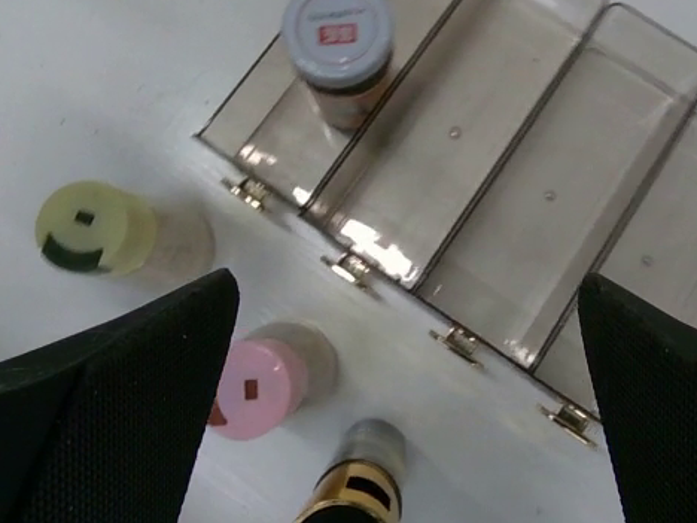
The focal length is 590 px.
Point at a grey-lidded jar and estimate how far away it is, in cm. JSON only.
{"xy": [337, 20], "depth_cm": 32.0}
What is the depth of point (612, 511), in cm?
37.0
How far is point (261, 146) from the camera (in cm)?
40.7
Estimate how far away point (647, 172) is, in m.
0.41
